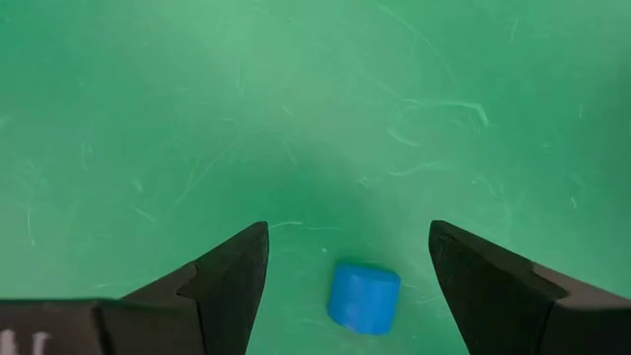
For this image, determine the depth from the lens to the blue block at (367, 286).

16.5 cm

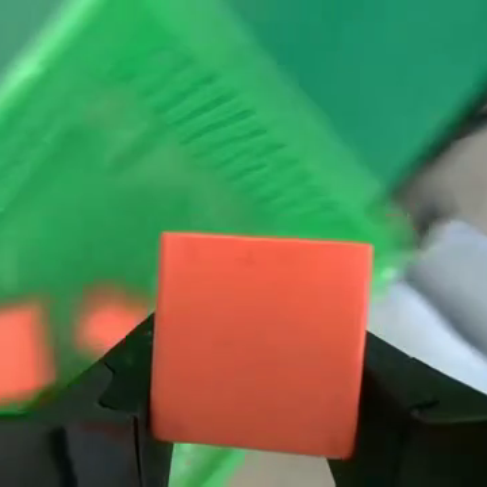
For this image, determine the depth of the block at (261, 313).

6.7 cm

